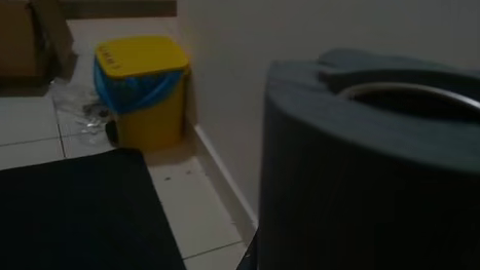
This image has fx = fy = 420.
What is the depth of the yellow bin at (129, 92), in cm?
107.1
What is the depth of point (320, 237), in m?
0.074
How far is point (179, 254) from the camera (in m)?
0.910
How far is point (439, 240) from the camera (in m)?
0.074
